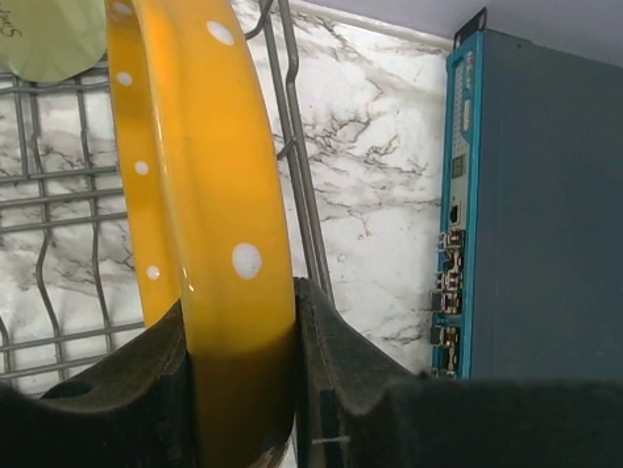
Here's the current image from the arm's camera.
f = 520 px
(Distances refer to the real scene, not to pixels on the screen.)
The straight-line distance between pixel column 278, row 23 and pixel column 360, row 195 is 14.2cm.
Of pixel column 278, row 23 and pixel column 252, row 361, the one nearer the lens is pixel column 252, row 361.
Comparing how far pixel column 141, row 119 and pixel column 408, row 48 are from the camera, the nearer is pixel column 141, row 119.
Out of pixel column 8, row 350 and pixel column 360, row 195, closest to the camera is pixel column 8, row 350.
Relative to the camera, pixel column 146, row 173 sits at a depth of 22.2cm.
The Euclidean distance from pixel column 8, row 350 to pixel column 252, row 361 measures 25.8cm.
